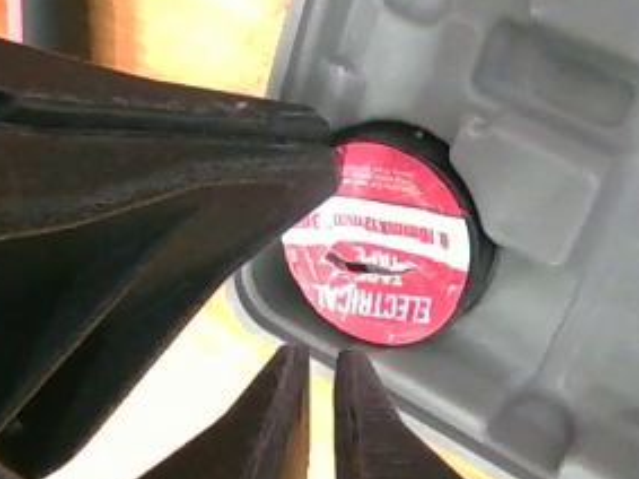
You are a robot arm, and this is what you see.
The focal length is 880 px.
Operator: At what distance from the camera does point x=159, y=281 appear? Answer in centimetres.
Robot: 15.2 centimetres
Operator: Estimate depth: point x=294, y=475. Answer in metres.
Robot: 0.131 metres
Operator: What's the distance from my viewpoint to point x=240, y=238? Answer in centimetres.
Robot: 15.8 centimetres
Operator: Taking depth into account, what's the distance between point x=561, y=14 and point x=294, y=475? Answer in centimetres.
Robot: 8.5 centimetres
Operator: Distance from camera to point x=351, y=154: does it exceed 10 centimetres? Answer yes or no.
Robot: yes
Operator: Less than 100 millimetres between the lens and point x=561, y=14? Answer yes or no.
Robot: no
